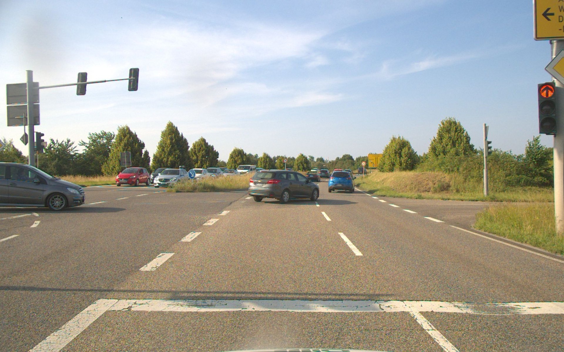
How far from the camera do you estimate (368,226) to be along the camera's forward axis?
13.5 metres

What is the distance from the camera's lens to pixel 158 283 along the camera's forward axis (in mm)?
6290

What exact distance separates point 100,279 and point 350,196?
23.3 metres

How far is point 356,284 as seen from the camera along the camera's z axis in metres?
6.45

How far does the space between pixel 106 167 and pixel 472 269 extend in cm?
6834

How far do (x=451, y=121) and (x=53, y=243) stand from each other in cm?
4400

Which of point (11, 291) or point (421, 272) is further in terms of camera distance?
point (421, 272)

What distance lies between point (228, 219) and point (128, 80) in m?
18.9

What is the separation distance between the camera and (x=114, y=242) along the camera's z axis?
32.1ft

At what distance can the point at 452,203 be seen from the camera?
23.2 metres

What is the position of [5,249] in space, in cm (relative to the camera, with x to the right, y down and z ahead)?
(-516, 133, 869)

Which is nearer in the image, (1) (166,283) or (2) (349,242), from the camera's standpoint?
(1) (166,283)

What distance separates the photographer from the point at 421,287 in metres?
6.29

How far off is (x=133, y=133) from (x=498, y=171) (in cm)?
5342

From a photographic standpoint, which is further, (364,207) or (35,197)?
(364,207)

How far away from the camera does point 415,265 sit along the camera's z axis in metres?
7.98

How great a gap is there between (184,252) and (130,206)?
1137 centimetres

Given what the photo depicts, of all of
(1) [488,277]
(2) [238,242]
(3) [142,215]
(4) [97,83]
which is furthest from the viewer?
(4) [97,83]

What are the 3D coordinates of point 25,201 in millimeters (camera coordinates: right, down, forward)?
(-8827, 903, 16067)

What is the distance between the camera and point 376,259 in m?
8.24

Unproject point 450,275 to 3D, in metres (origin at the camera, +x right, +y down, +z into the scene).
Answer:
(2.50, 1.49, 7.23)

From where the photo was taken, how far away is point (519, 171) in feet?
105

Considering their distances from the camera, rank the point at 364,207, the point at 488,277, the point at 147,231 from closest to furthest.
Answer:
the point at 488,277
the point at 147,231
the point at 364,207
